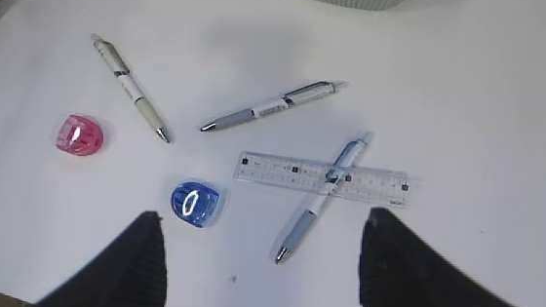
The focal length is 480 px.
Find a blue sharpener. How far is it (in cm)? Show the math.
Pixel: (196, 204)
Opposite edges: (173, 191), (217, 213)
Size in the image = √((217 - 173)² + (213 - 191)²) = 49 px
Physical size ≈ 4.7 cm
Distance = focal length × physical size / size in the image = 480 × 4.7 / 49 = 46.0 cm
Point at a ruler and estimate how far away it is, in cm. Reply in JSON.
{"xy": [322, 173], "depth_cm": 44.7}
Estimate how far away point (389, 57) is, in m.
0.482
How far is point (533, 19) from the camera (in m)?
0.481
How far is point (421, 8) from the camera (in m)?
0.495
